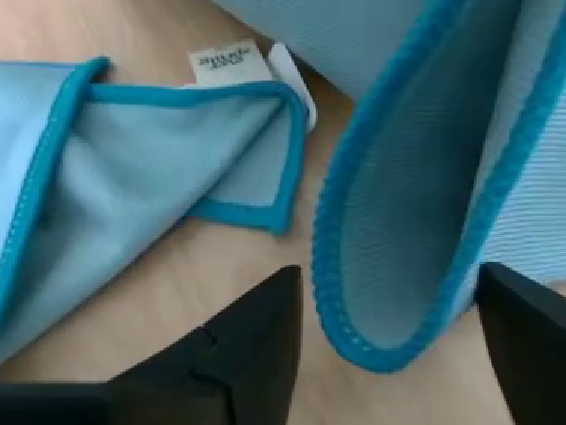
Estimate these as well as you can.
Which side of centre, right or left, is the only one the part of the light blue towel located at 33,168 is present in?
left
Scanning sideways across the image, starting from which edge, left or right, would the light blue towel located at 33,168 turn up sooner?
left
